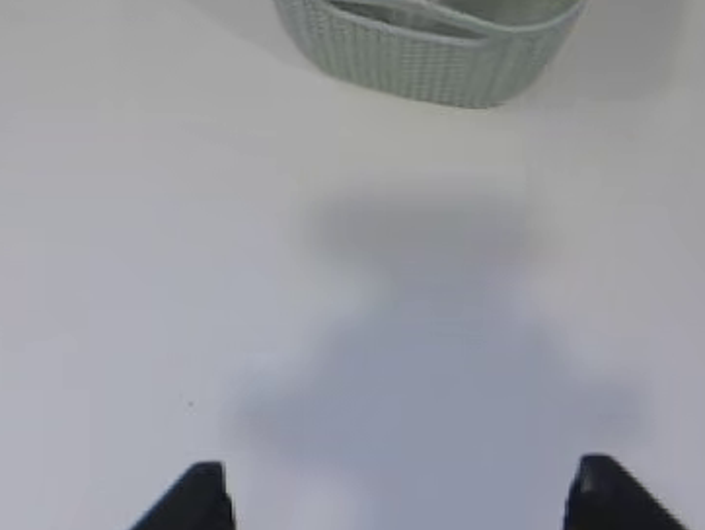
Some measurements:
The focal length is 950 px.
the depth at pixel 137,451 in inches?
16.7
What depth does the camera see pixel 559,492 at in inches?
16.3
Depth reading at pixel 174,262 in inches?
17.8
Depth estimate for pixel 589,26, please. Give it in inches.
19.4
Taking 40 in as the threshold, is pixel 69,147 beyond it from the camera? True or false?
False
